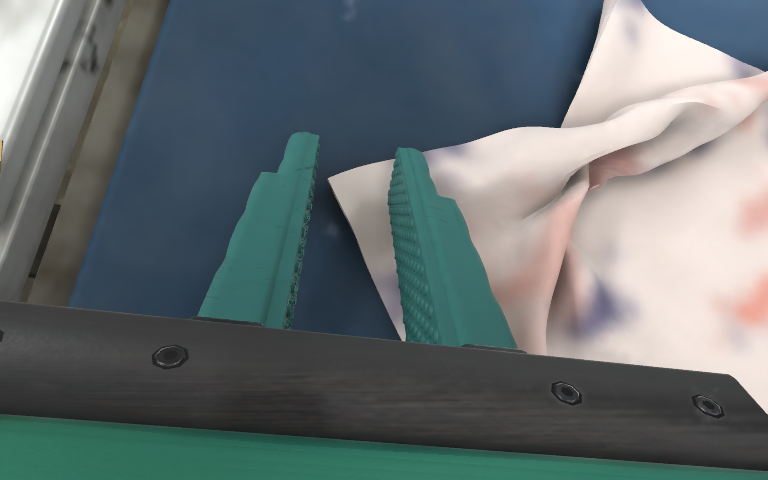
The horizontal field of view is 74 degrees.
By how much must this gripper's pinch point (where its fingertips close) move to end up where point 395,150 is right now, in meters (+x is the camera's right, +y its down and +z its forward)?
(0.017, -0.010, 0.016)

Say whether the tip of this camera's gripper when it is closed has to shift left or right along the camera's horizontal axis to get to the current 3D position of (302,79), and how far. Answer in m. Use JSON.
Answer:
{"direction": "left", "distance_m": 0.024}

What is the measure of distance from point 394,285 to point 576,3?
17.1 centimetres

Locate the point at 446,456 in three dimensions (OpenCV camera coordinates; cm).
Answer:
(0.8, 2.7, 6.3)

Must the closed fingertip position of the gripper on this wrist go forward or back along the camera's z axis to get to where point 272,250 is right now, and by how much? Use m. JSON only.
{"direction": "back", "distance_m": 0.088}

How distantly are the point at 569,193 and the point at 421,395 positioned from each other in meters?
0.158

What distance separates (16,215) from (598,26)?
277mm

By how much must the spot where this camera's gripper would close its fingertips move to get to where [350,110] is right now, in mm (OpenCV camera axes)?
(-3, -28, 17)

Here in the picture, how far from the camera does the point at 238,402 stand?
0.065m

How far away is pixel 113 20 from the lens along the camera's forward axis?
244 millimetres

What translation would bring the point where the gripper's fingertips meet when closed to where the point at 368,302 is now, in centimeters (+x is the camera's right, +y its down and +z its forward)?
(0.6, 5.5, 0.0)

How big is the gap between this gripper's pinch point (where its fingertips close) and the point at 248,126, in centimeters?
5.0

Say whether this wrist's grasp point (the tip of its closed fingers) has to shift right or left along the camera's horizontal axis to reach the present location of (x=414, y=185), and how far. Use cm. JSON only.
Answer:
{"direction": "right", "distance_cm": 2.2}

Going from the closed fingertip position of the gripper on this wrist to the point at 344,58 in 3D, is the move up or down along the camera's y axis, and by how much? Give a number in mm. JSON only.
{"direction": "up", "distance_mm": 52}

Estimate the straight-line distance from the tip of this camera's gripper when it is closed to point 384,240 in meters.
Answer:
0.032

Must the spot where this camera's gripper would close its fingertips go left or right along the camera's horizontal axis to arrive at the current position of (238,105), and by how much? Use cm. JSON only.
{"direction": "left", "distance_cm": 5.0}

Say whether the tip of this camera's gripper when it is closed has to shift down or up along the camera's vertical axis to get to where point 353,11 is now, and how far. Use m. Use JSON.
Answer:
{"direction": "up", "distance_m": 0.076}

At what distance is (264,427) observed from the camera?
0.063m

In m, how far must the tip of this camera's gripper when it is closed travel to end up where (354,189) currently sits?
0.010

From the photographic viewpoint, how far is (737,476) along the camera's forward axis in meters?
0.068
